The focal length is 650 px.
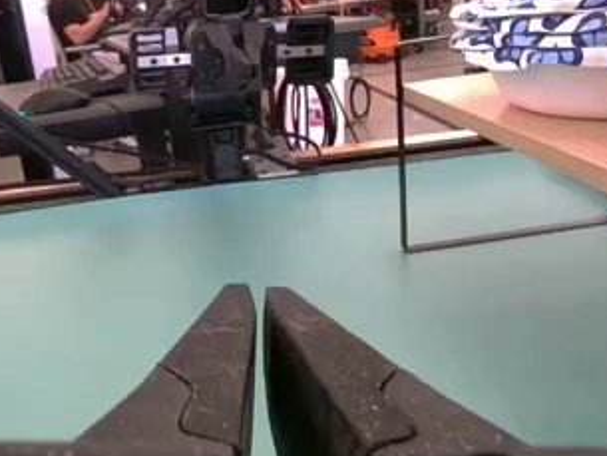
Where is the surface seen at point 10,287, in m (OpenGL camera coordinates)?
(-0.278, -0.057, -0.583)

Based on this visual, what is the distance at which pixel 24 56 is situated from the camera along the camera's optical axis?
169.0 centimetres

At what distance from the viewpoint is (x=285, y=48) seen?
24.36 inches

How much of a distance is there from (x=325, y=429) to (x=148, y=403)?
19mm

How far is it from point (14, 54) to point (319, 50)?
1.402 metres

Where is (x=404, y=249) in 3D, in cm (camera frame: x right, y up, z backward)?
(9.1, -2.0, -62.2)

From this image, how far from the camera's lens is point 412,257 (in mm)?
610

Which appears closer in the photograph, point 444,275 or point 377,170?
point 444,275

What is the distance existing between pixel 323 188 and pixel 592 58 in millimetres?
455

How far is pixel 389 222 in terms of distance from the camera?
2.237 ft

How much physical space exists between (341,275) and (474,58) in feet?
0.798

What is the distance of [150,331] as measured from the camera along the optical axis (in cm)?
50.8

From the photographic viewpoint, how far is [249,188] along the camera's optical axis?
79.5cm

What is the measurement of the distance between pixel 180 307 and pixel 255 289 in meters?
0.068

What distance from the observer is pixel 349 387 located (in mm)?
71

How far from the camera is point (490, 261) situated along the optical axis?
0.596 meters

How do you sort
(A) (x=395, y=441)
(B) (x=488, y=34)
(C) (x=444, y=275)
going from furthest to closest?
(C) (x=444, y=275) > (B) (x=488, y=34) > (A) (x=395, y=441)

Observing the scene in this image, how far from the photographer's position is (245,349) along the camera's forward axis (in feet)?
0.262

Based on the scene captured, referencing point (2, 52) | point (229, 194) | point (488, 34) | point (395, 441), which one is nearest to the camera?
point (395, 441)

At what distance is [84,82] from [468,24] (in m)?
1.024

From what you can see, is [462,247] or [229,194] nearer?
[462,247]

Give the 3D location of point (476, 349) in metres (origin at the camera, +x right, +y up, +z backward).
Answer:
(0.118, -0.084, -0.478)

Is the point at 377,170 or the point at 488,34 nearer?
the point at 488,34
